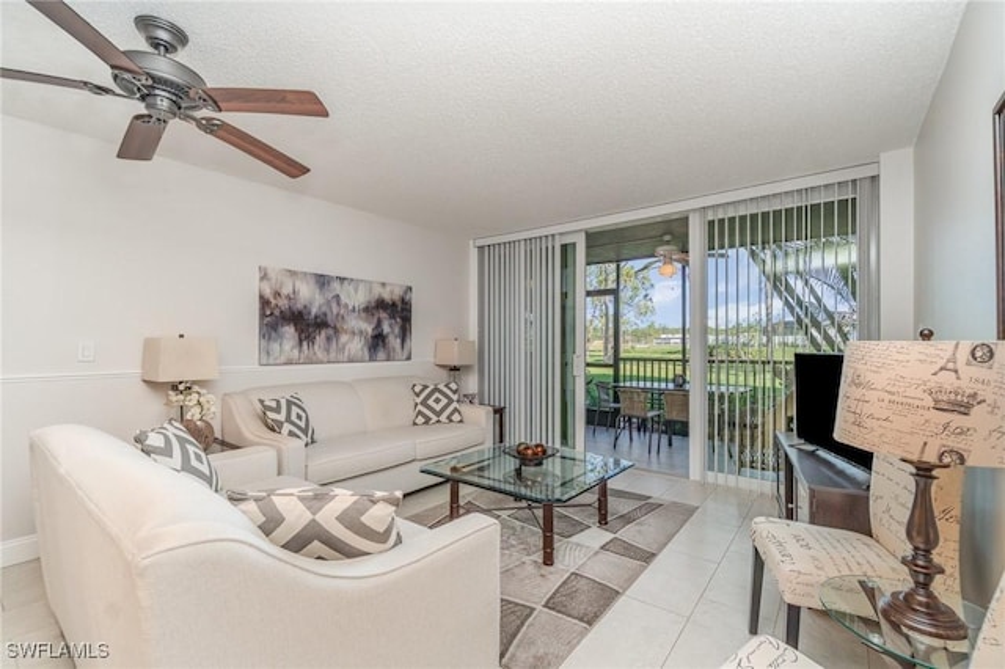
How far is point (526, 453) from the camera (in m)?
2.938
